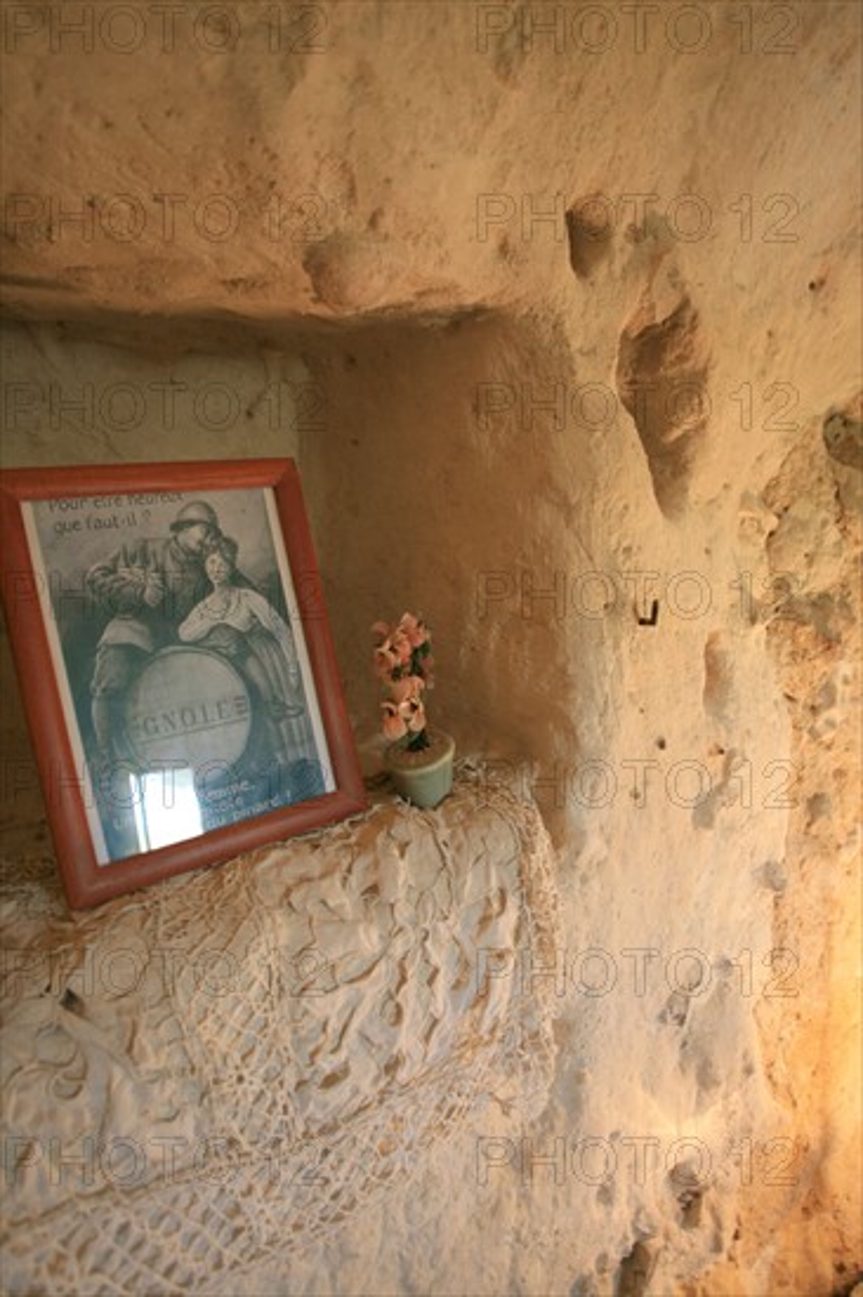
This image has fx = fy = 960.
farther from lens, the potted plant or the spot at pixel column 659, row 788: The spot at pixel column 659, row 788.
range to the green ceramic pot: 0.592 meters.
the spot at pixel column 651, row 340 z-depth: 0.643 meters.
